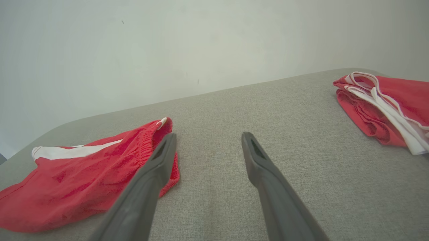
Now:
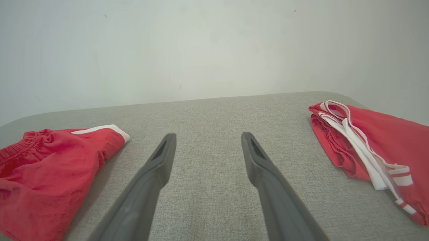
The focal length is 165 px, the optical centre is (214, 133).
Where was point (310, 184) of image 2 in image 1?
[342, 155]
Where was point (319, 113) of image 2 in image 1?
[345, 87]
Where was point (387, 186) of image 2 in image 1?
[426, 150]
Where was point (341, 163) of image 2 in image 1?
[373, 132]
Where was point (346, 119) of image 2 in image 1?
[375, 89]
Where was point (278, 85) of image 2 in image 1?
[296, 68]
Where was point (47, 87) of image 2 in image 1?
[78, 96]
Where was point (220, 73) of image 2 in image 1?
[235, 63]
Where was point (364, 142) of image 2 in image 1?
[396, 109]
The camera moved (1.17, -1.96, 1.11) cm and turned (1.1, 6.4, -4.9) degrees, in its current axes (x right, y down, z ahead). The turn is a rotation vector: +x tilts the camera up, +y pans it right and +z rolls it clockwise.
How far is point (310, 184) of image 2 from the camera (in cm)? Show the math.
Same point in image 1: (342, 155)
Lens distortion: small
With the camera's turn undone = (342, 155) rotated by (-1.1, -6.4, 4.9) degrees = (313, 166)
Disparity in y = 166 - 184 = -18 px
Pixels from centre = 166 - 133 = 33 px
Depth = (focal length · move down - pixels from centre · move ahead) / disparity = (165 · (-1.96) - 33 · 1.11) / (-18) = (-323.4 - 36.63) / (-18) = -360.03 / (-18) = 20.0 cm
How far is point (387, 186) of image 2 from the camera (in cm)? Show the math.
Same point in image 1: (426, 150)
Lens distortion: too large to triangulate
Depth ≈ 17.5 cm
